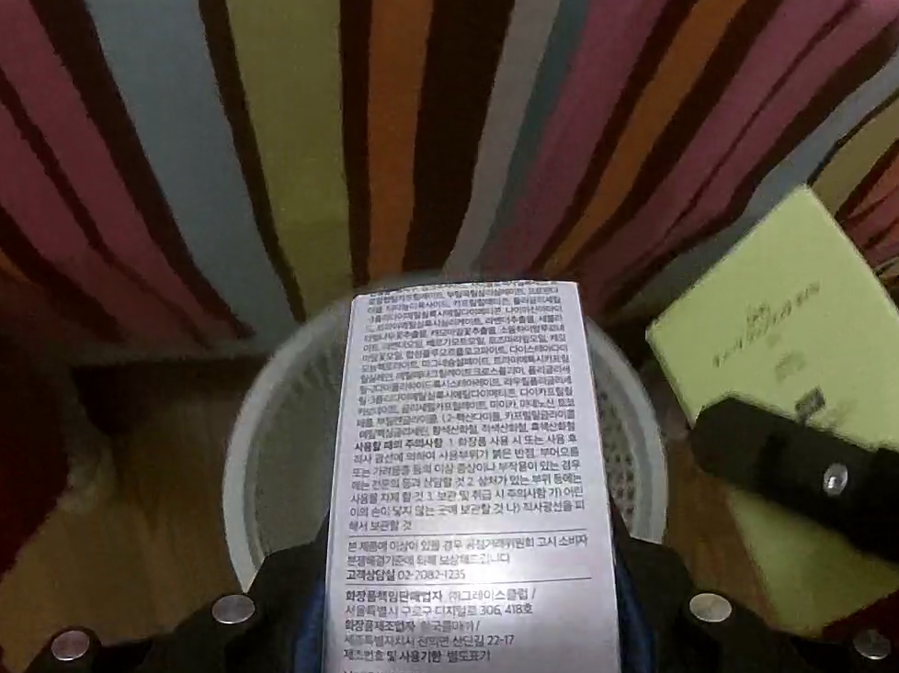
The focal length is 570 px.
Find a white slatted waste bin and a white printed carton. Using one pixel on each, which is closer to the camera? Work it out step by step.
White slatted waste bin: pixel (260, 453), depth ~ 28.5 cm
White printed carton: pixel (472, 508), depth ~ 9.0 cm
Comparison: 9.0 < 28.5
Closer to the camera: white printed carton
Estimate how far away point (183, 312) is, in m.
0.28
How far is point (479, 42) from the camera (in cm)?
14.7
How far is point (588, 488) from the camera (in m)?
0.09
